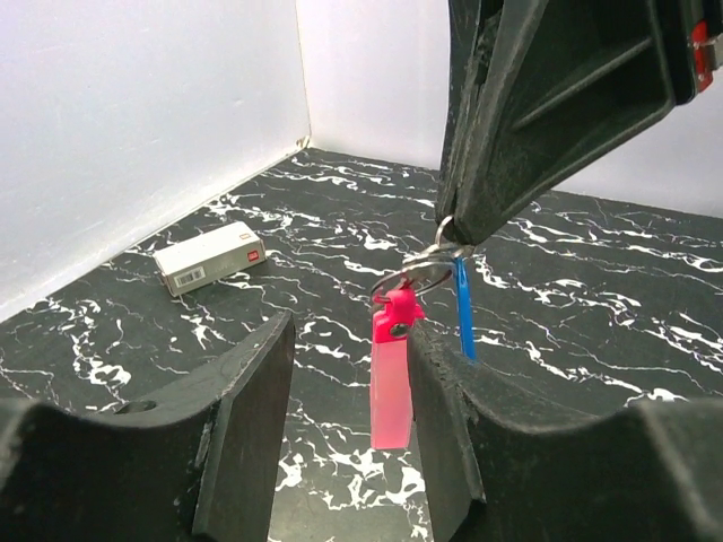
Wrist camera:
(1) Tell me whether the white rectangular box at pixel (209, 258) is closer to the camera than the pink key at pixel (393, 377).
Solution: no
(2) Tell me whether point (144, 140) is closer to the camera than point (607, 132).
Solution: no
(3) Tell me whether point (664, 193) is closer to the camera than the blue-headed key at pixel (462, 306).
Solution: no
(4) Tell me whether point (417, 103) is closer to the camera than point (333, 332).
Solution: no
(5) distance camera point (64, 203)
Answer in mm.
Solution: About 529 millimeters from the camera.
